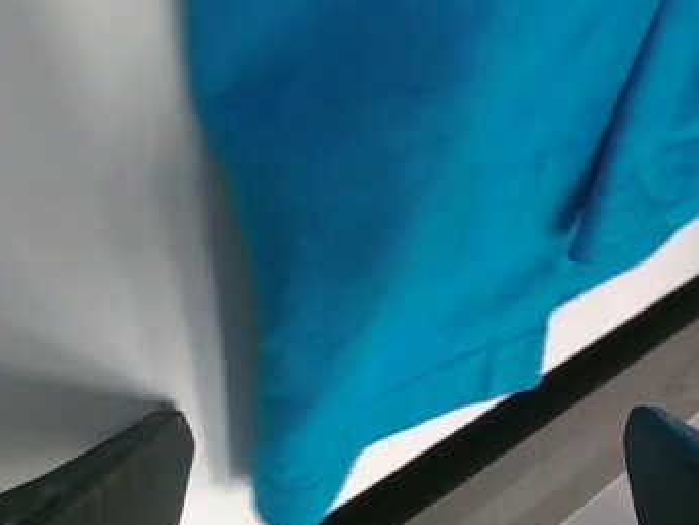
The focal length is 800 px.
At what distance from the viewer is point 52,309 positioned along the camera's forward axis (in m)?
0.123

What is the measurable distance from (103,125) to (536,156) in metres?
0.089

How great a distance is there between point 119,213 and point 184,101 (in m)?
0.019

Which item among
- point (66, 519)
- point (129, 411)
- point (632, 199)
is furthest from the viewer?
point (632, 199)

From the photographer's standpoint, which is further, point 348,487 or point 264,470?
point 348,487

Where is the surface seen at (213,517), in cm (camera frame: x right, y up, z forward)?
(-3.2, -6.0, 18.6)

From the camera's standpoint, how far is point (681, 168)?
0.212 m

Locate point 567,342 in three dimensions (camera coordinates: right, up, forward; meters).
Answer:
(0.072, -0.026, 0.256)

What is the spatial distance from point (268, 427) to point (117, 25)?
8.3cm

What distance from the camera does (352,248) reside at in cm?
14.1

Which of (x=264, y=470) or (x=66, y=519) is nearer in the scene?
(x=66, y=519)

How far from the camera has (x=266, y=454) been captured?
161 mm

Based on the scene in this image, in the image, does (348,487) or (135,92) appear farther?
(348,487)

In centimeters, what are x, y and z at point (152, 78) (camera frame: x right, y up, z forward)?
(-2.6, 2.4, 11.1)

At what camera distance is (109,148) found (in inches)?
4.45

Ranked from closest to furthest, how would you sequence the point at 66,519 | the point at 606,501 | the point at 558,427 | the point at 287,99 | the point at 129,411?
the point at 66,519, the point at 287,99, the point at 129,411, the point at 558,427, the point at 606,501

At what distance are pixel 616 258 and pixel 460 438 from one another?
0.275 feet

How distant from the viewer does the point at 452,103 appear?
131mm

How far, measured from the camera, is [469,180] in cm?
15.2

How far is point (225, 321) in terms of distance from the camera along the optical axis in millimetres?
149

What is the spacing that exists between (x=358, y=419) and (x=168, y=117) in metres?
0.086

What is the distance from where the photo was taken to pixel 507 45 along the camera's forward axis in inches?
5.17

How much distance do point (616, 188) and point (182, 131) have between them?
107 millimetres
